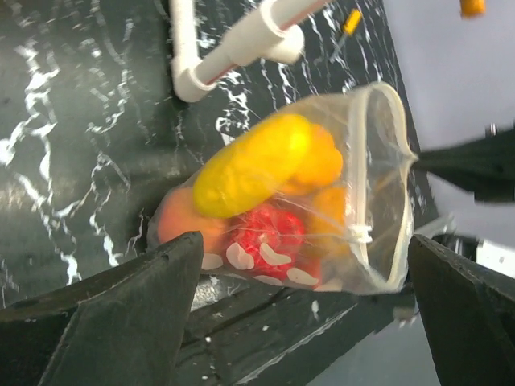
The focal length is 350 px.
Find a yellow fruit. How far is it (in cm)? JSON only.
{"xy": [252, 166], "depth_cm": 27.5}
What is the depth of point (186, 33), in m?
0.397
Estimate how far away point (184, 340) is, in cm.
36.4
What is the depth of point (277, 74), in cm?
52.9
